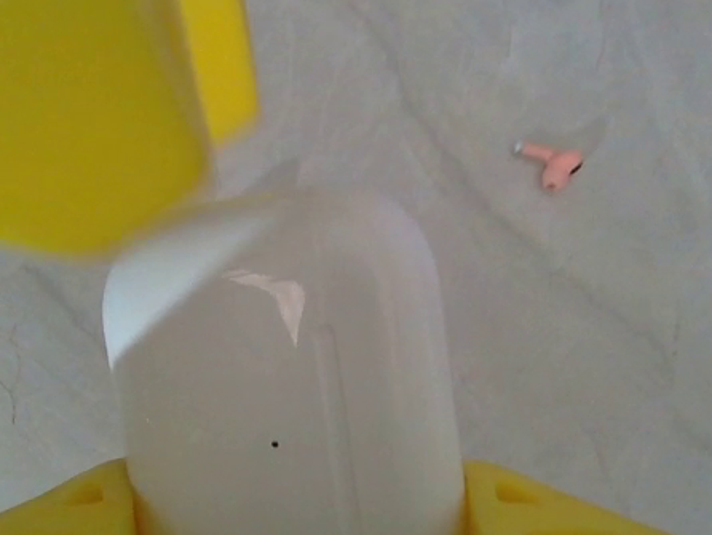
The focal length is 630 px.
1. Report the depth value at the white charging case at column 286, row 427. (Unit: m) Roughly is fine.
0.07
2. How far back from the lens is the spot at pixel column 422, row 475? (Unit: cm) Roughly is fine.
8
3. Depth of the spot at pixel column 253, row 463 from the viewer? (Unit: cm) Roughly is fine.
7
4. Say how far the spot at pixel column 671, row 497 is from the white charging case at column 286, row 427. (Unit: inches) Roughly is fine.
11
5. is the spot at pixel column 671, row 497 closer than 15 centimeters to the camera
nope
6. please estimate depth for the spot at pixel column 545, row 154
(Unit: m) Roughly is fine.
0.32
